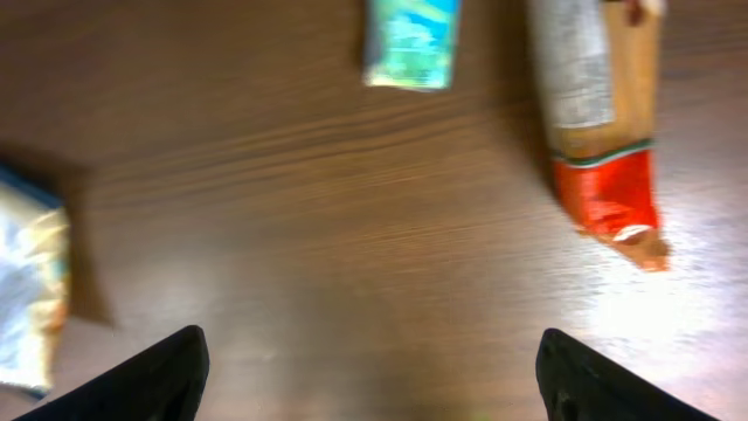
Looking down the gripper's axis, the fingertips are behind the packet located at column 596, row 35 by 4.9 inches.
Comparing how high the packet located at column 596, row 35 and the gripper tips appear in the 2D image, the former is higher.
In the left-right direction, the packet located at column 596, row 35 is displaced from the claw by 4.2 inches right.
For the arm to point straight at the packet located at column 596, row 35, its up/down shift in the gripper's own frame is 2.8 inches up.
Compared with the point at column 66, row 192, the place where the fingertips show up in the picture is lower.
